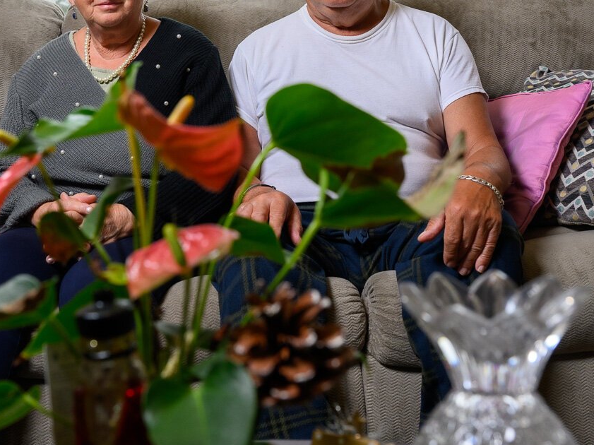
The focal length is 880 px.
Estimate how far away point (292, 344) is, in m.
0.507
